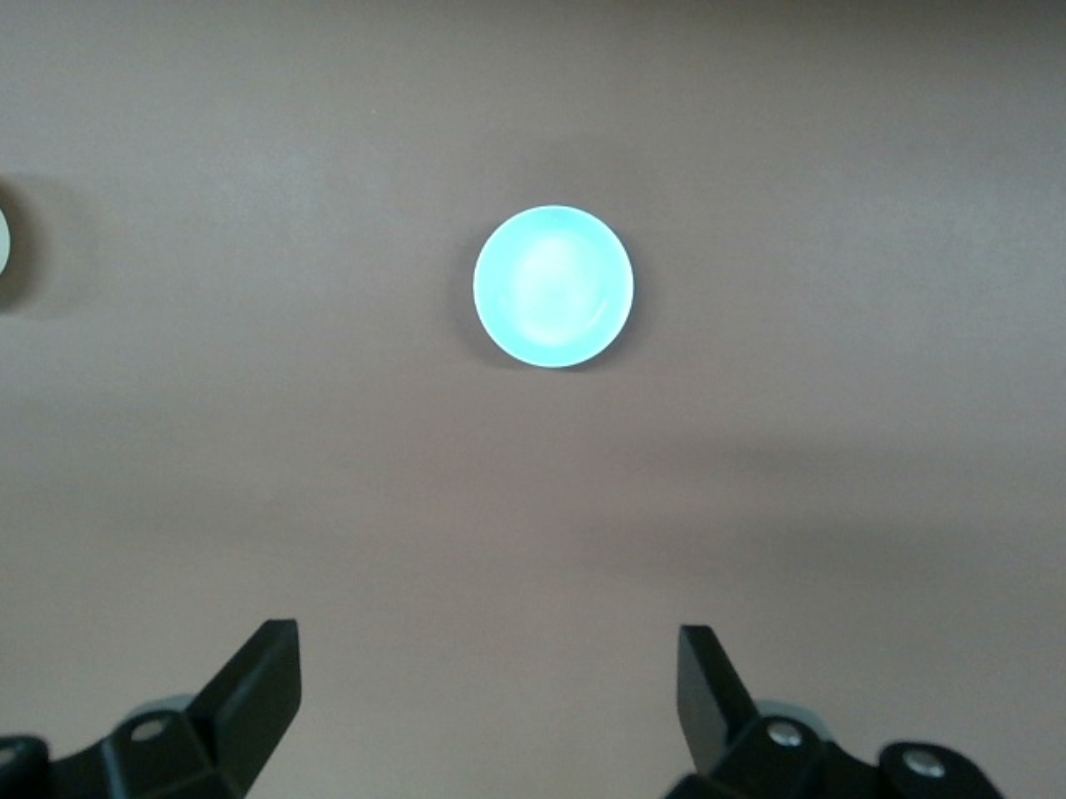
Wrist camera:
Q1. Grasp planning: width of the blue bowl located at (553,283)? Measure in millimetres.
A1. 126 millimetres.

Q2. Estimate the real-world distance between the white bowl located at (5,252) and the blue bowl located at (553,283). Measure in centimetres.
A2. 45.2 centimetres.

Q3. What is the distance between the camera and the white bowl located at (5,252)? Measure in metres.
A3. 0.526 metres.

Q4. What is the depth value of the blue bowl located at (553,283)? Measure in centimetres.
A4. 52.2 centimetres.

